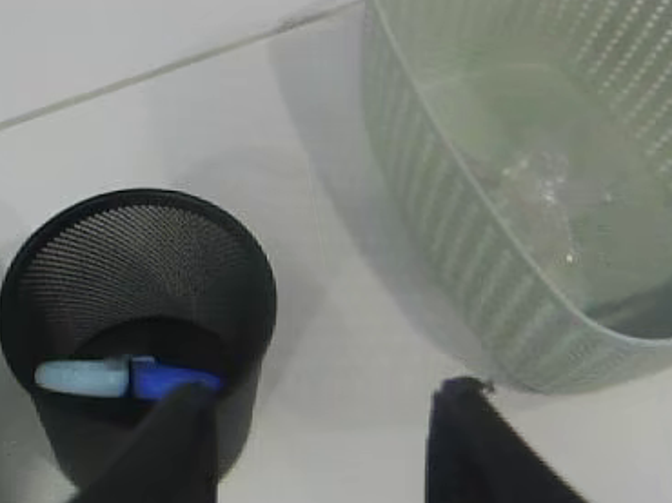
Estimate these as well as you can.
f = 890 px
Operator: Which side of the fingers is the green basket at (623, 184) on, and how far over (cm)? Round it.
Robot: 15 cm right
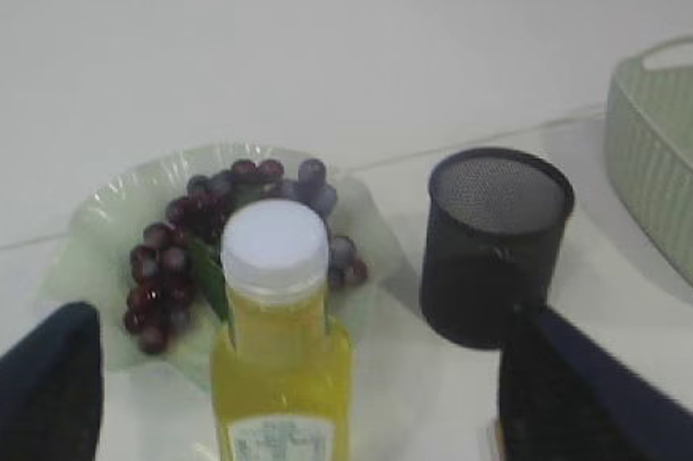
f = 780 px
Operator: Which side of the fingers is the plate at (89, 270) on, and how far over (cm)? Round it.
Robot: 13 cm left
